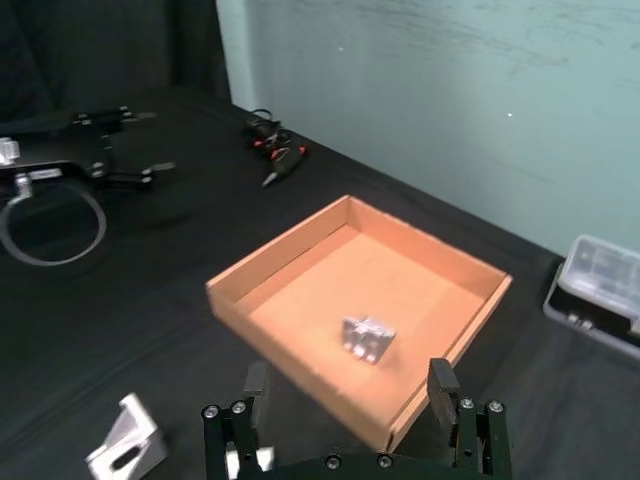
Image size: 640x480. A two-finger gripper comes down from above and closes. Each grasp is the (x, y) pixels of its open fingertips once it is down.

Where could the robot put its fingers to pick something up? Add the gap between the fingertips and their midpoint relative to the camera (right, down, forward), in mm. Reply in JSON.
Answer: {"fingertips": [[335, 330], [395, 364]], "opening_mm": 58, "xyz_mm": [39, 90, 334]}

